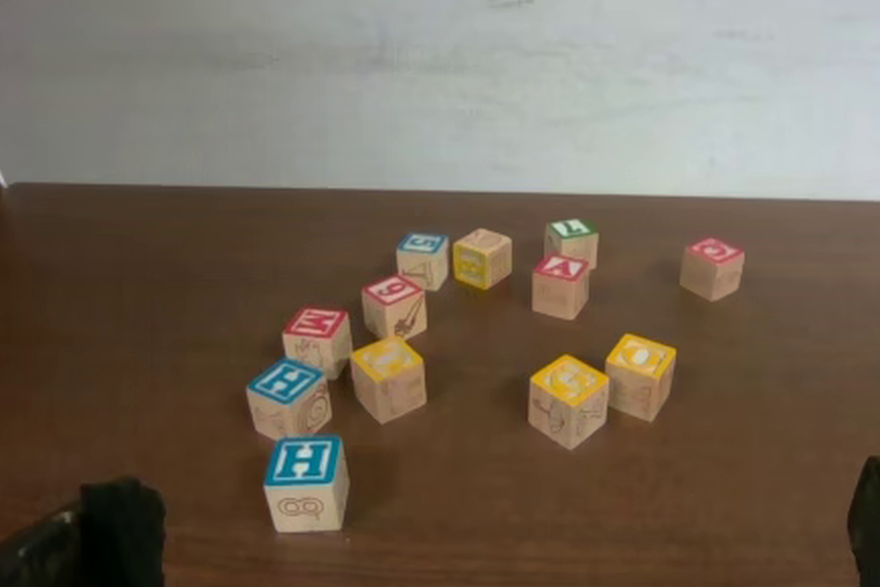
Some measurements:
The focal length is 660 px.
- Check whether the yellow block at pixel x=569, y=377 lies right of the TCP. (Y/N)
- Y
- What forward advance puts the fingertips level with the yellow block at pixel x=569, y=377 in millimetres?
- 210 millimetres
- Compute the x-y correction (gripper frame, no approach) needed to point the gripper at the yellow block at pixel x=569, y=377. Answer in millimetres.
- 42 millimetres right and 123 millimetres down
